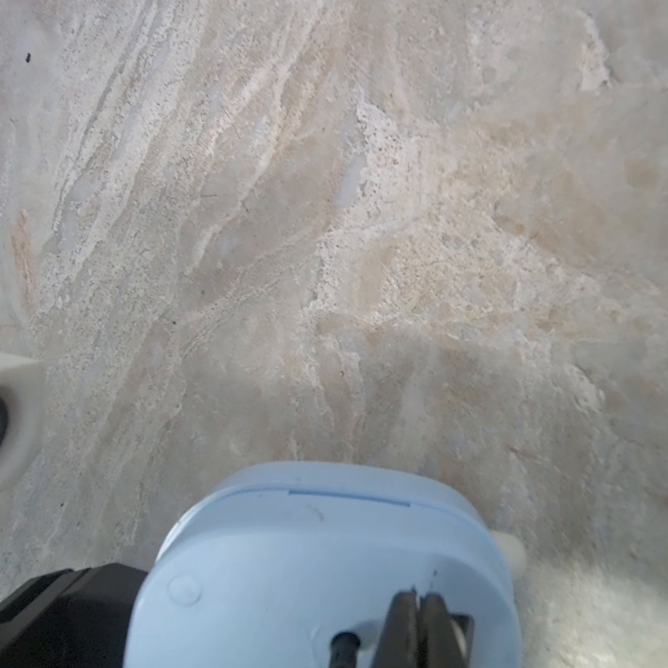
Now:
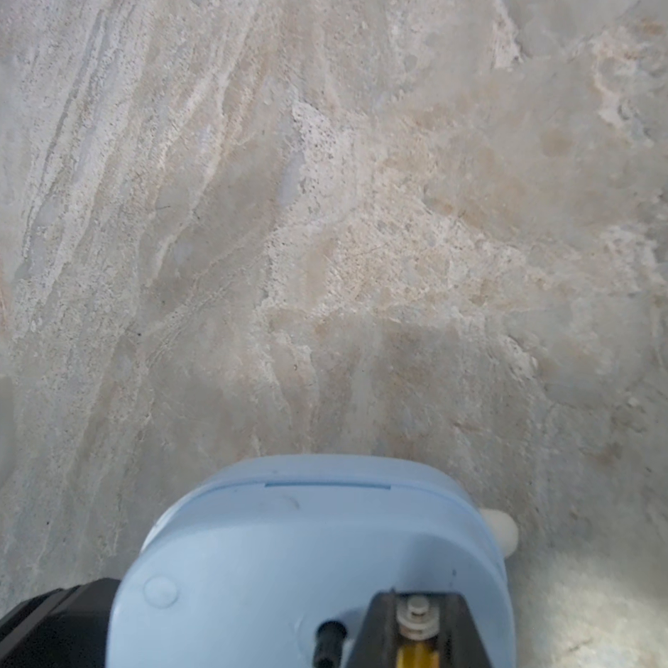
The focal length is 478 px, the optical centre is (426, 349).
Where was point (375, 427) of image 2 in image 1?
[423, 444]
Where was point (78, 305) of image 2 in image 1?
[110, 286]
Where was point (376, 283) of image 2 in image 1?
[436, 297]
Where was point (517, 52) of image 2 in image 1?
[606, 76]
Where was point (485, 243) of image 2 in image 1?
[557, 268]
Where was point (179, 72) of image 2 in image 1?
[237, 58]
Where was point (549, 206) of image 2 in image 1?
[629, 237]
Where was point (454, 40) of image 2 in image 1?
[539, 57]
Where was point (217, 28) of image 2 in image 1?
[281, 17]
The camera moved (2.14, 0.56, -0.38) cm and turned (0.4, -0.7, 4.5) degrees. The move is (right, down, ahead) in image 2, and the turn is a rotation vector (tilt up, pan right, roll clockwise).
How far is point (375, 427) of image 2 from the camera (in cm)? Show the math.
Match in image 1: (423, 444)
Lens distortion: small, but non-square pixels can throw off triangulation
Estimated depth ≈ 16.5 cm
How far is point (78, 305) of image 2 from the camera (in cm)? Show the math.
Match in image 1: (110, 286)
Lens distortion: small
With the camera's turn undone = (110, 286) rotated by (-0.4, 0.7, -4.5) degrees = (115, 314)
Shift in x = 115 − 78 = 37 px
Pixels from centre = 115 − 426 = -311 px
Depth = (focal length × move right − pixels from centre × move ahead) / shift = (478 × 2.14 − (-311) × (-0.38)) / 37 = (1022.92 − 118.18) / 37 = 904.74 / 37 = 24.5 cm
